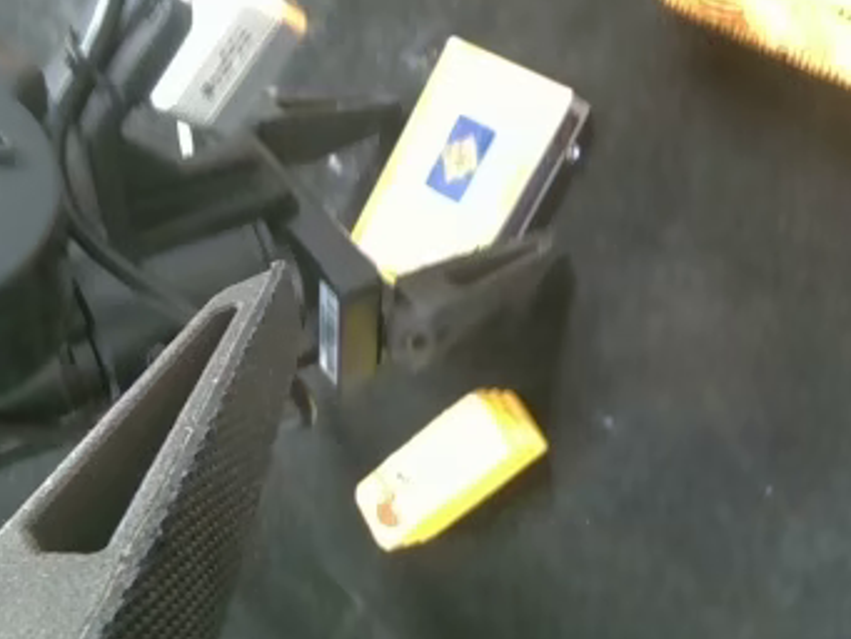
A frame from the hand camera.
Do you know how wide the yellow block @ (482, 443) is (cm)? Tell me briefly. Looks like 3.3 cm.
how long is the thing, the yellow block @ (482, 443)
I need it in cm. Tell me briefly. My estimate is 7.2 cm.
